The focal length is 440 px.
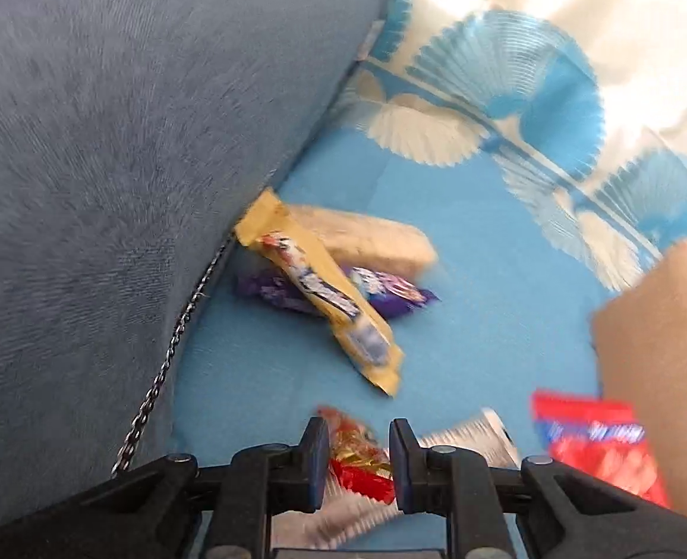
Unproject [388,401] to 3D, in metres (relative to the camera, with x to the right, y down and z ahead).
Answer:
(0.024, 0.066, 0.231)

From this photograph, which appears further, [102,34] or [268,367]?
[268,367]

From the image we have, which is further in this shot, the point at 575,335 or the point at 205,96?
the point at 575,335

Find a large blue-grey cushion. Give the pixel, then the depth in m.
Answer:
[76,162], 0.074 m

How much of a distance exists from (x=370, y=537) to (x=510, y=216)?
1.188 ft

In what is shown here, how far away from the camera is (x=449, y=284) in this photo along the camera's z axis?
0.32 metres

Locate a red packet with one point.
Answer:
(594, 442)

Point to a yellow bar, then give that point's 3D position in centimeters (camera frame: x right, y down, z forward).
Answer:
[327, 305], at (-0.8, 1.3, 21.5)

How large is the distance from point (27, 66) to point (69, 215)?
0.03 m

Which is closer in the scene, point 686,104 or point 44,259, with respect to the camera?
point 44,259

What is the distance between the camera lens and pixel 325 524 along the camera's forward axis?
16.5 cm

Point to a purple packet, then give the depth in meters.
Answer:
[391, 291], 0.259 meters

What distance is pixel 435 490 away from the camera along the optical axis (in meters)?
0.09

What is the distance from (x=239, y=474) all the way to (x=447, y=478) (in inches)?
1.82

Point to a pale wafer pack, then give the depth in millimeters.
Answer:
[368,237], 277 millimeters

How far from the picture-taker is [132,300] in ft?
0.34

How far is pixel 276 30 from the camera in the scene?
17.0cm

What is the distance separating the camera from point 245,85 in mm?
146

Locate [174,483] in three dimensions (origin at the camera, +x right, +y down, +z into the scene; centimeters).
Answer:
(-3.5, 4.0, 7.8)

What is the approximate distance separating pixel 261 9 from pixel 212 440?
0.19 meters

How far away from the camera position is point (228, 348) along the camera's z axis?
8.54 inches

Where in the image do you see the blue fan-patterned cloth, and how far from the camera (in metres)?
[493,311], 0.321 metres

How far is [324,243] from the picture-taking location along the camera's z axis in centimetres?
25.9
